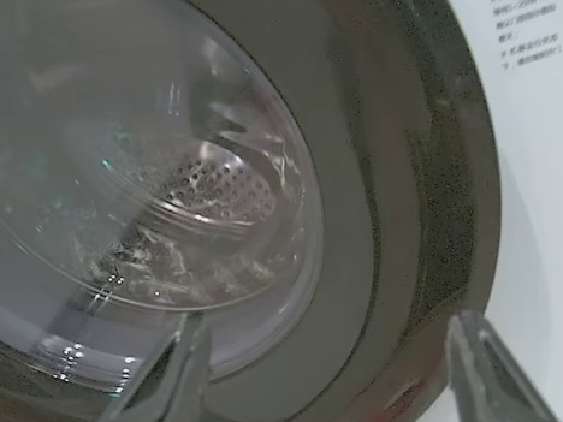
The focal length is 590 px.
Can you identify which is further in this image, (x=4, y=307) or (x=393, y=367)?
(x=4, y=307)

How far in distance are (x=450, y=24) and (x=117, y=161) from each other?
23.5cm

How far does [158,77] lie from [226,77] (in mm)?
44

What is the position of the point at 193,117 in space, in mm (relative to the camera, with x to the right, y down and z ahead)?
(-55, -59, 378)

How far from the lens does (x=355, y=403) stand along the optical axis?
409 millimetres

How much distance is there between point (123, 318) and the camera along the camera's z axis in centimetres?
47.3

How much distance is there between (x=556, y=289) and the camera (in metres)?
0.376

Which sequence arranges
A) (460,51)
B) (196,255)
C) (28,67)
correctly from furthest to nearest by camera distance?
(196,255)
(28,67)
(460,51)

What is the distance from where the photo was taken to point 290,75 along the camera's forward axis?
1.034 ft

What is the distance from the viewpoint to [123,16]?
1.130ft

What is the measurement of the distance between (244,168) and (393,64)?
0.439 ft

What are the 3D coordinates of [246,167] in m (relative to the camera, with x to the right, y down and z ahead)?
(-0.023, -0.028, 0.387)

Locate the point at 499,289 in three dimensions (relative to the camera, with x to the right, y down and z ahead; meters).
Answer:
(0.144, 0.052, 0.380)

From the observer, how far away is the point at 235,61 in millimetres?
346

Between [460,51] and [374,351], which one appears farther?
[374,351]

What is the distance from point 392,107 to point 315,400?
0.225 metres

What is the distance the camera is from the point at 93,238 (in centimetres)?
44.1

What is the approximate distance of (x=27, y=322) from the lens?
472 millimetres

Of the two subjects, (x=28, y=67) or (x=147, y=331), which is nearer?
(x=28, y=67)

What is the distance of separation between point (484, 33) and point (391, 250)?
132 millimetres

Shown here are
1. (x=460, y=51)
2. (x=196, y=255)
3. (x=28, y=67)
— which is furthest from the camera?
(x=196, y=255)

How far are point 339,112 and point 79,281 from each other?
260 mm

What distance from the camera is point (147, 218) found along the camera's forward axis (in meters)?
0.426
